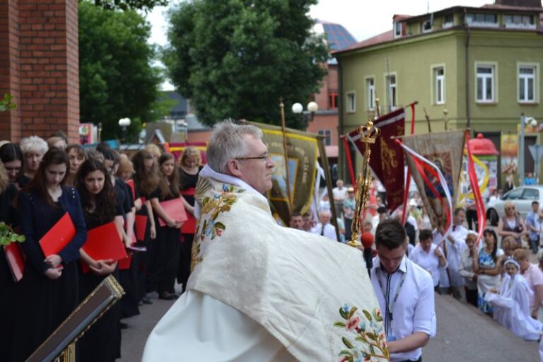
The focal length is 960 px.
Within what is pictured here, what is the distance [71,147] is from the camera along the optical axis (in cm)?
859

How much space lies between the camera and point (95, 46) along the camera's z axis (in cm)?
5056

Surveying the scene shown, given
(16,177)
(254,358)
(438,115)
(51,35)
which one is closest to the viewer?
(254,358)

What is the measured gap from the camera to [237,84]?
4719cm

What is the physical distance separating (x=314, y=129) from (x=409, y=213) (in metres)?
51.7

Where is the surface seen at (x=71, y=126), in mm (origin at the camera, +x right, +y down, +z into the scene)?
(-2395, -646, 11477)

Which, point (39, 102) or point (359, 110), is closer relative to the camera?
point (39, 102)

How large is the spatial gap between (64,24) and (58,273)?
510 centimetres

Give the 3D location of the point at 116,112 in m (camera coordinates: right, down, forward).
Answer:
(-8.28, -3.68, 51.25)

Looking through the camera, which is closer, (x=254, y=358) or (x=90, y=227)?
(x=254, y=358)

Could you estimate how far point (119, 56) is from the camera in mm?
51781

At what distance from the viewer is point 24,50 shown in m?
11.1

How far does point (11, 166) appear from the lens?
7.17 meters

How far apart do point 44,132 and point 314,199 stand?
3.31 metres

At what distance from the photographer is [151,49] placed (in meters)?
54.1

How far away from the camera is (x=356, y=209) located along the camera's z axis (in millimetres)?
4484

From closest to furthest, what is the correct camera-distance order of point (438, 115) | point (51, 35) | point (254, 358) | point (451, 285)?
point (254, 358)
point (51, 35)
point (451, 285)
point (438, 115)

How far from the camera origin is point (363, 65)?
55.3 m

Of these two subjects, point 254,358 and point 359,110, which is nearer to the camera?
point 254,358

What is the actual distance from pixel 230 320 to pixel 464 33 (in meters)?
45.6

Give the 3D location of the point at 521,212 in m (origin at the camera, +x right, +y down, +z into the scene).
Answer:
(7.88, 0.99, 30.27)

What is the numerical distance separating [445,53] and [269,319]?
45.9 meters

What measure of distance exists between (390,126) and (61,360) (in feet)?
26.7
